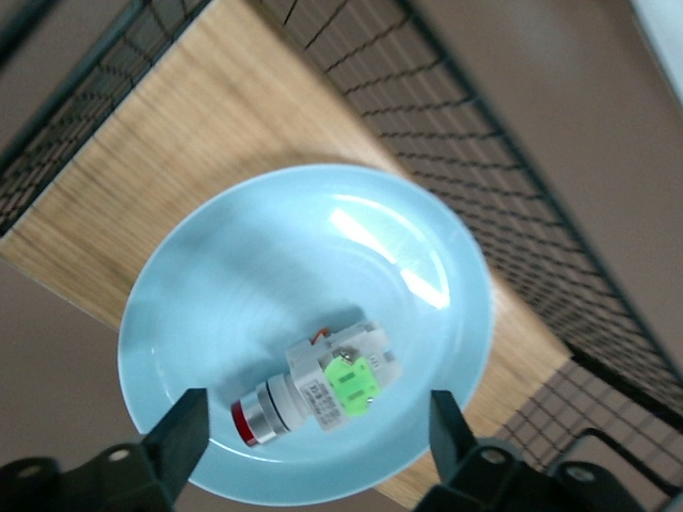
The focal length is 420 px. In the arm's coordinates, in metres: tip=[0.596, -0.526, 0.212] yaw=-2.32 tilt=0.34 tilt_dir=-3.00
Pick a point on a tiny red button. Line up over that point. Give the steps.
Tiny red button: pixel (310, 392)
Where the gripper would land: (304, 372)
Gap right in the image ~ 0.002 m
Gap up in the image ~ -0.009 m
Image right, in the arm's axes = (cos(yaw), sin(yaw)) = (cos(-2.32), sin(-2.32)) = (-0.681, -0.732)
Image up, in the arm's axes = (-sin(yaw), cos(yaw)) = (0.732, -0.681)
Move = gap right * image right + gap up * image up = 0.002 * (-0.681, -0.732) + (-0.009) * (0.732, -0.681) = (-0.008, 0.005) m
New position = tip + move = (0.596, -0.526) + (-0.008, 0.005) = (0.588, -0.521) m
Distance to move = sqrt((-0.008)**2 + 0.005**2) = 0.009 m
Lined up already (within 0.02 m)? 0.009 < 0.02, so yes
